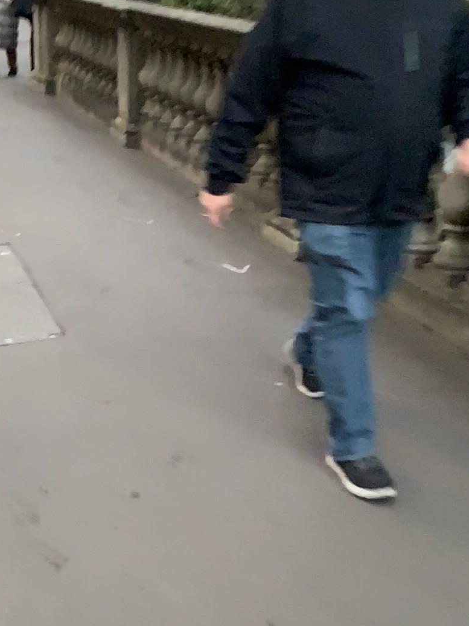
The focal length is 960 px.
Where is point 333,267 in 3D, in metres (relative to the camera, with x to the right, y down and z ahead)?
(0.28, -0.13, 2.70)

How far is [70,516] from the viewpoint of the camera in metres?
2.51

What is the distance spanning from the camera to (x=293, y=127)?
2.64 meters

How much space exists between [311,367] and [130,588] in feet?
3.14

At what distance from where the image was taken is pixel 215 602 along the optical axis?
7.24ft

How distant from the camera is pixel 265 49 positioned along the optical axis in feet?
8.68

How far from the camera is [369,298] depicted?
112 inches

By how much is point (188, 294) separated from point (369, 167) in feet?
5.59

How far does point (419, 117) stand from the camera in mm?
2613

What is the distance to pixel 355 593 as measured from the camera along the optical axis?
2254 mm

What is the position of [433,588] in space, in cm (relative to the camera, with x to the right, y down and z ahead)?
(47, 65, 228)

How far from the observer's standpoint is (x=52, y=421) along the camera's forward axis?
9.90ft

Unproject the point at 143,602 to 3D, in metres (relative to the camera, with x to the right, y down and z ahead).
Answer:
(-0.21, 0.66, 2.20)

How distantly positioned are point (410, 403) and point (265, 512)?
0.88m

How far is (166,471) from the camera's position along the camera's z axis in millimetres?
2748
